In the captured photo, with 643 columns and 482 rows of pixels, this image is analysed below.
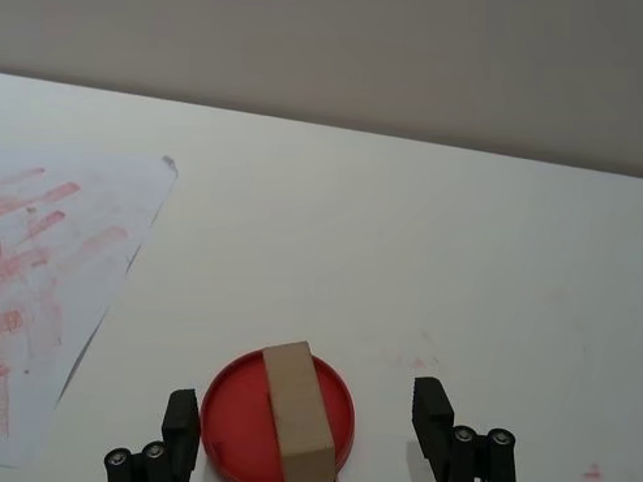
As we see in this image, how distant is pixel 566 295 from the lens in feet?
0.916

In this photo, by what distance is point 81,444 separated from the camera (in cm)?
20.4

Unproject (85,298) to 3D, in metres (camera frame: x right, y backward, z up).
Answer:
(-0.124, -0.261, -0.030)

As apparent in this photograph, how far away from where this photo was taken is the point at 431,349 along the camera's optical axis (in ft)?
0.820

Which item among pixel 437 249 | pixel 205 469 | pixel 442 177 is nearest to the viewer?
pixel 205 469

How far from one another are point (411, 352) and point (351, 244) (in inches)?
3.06

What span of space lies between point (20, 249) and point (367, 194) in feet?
0.683

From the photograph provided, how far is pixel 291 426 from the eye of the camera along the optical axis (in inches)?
7.20

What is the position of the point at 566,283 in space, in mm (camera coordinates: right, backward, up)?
(133, -285, -23)

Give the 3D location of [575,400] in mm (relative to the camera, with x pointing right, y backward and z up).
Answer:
(114, -233, -72)

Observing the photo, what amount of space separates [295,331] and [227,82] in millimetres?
217

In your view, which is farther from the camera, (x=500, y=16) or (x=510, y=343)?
(x=500, y=16)

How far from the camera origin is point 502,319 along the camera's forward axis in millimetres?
266

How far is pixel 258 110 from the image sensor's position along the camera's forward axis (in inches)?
15.53

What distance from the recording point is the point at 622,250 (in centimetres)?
30.1

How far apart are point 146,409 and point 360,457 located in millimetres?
95

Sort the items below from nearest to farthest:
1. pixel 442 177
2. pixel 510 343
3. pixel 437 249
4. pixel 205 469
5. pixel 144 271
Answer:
pixel 205 469, pixel 510 343, pixel 144 271, pixel 437 249, pixel 442 177

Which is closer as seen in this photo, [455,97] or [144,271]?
[144,271]

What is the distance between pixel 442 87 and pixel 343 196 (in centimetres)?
9.9

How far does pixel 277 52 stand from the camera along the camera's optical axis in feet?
1.175

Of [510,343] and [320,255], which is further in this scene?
[320,255]

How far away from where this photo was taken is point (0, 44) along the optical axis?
1.359ft

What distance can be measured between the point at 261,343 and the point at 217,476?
0.224 feet
